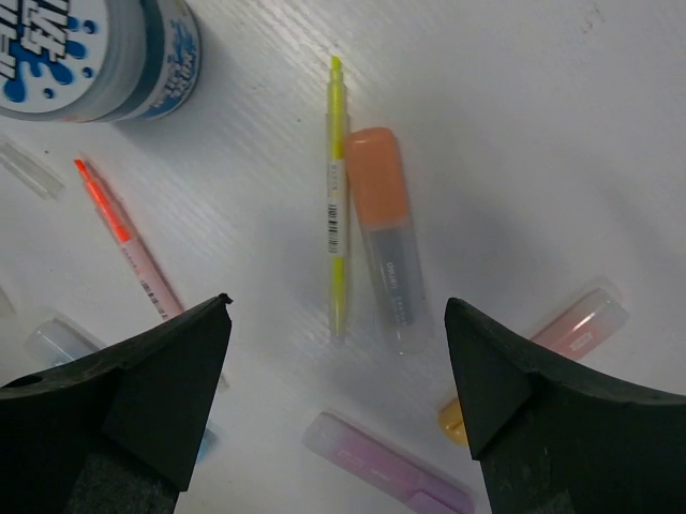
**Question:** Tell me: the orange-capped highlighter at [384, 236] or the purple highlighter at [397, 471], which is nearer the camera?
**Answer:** orange-capped highlighter

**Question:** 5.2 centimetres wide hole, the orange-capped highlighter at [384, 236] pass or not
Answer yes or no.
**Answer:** yes

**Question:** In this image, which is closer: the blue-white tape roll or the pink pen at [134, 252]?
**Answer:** blue-white tape roll

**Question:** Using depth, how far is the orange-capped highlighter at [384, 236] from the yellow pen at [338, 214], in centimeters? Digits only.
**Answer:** 2.7

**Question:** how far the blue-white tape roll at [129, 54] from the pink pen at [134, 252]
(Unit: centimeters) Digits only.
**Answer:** 11.1

